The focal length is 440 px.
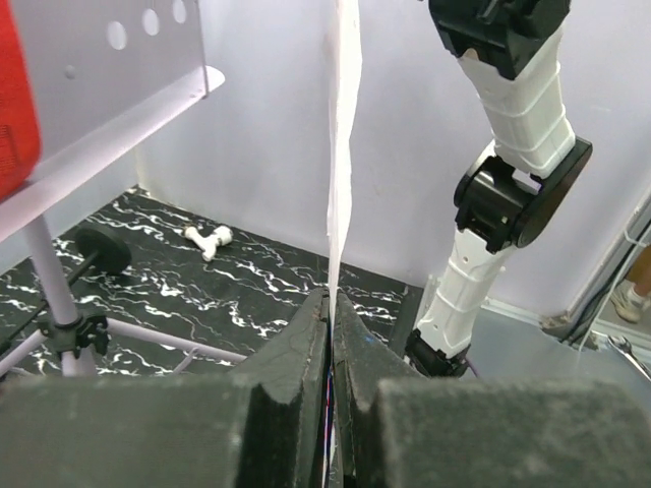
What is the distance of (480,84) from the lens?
347 mm

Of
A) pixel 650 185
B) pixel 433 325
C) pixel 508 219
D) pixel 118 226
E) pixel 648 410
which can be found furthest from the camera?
pixel 118 226

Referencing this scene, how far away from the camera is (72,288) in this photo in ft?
2.648

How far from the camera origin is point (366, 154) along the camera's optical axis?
0.826m

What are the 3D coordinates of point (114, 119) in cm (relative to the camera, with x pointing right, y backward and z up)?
(-17.1, -36.0, 10.1)

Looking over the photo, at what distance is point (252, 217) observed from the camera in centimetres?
102.6

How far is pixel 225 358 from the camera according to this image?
722 mm

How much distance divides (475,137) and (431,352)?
36.7 centimetres

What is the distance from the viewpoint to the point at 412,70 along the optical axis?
71.2 centimetres

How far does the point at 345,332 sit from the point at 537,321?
0.904m

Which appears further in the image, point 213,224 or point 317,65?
point 213,224

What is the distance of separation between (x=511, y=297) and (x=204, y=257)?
641mm

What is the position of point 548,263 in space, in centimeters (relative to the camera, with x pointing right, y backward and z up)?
(43.0, -83.0, -3.8)

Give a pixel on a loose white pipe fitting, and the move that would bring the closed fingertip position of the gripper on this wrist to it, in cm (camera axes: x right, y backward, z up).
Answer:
(208,239), offset (-24.6, -77.9, 2.8)

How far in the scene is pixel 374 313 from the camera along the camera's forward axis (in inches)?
33.55

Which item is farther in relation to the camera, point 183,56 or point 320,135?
point 320,135

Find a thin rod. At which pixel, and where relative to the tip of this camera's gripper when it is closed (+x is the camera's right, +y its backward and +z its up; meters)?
[101,249], offset (-0.409, -0.658, 0.009)

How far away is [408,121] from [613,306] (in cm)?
196.6

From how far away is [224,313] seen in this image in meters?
0.805
